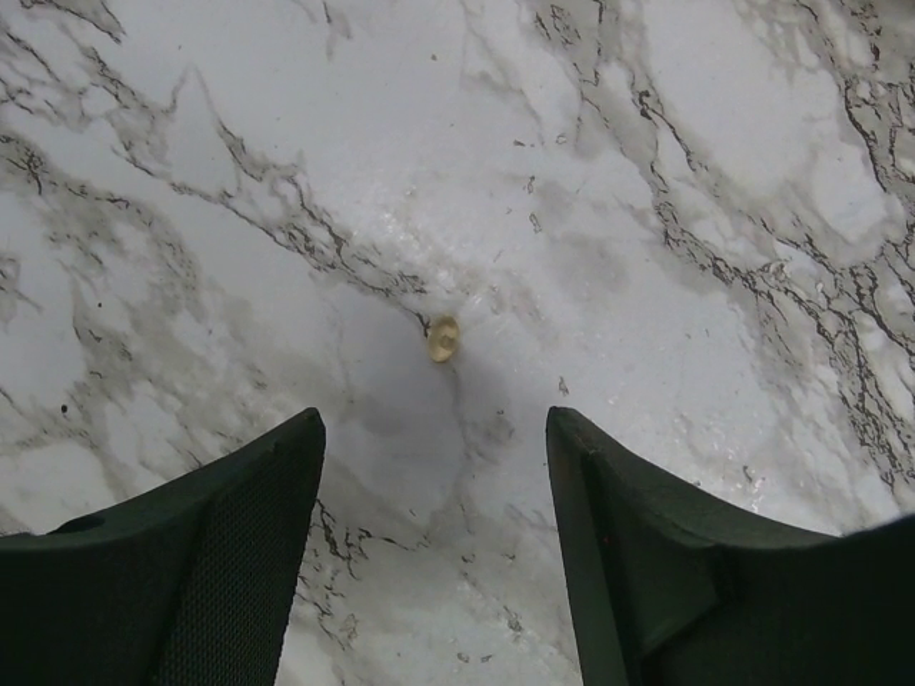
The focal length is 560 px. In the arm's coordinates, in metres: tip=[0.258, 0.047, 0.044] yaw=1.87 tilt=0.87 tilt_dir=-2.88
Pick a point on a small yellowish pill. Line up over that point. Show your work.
Small yellowish pill: at (443, 337)
Where the gripper would land: (435, 407)
Offset right in the picture ~ 0.003 m
Offset up in the picture ~ 0.022 m
Picture right, in the arm's axes = (cos(yaw), sin(yaw)) = (cos(1.87), sin(1.87)) = (-0.295, 0.956)
Picture up, in the arm's axes = (-sin(yaw), cos(yaw)) = (-0.956, -0.295)
Move = offset right * picture right + offset up * picture up = 0.003 * (-0.295, 0.956) + 0.022 * (-0.956, -0.295) = (-0.022, -0.004) m
Target = tip + move = (0.258, 0.047) + (-0.022, -0.004) = (0.236, 0.043) m
Length of the move = sqrt((-0.022)**2 + (-0.004)**2) = 0.022 m
Lined up to begin with (within 0.02 m)? 0.022 >= 0.02, so no
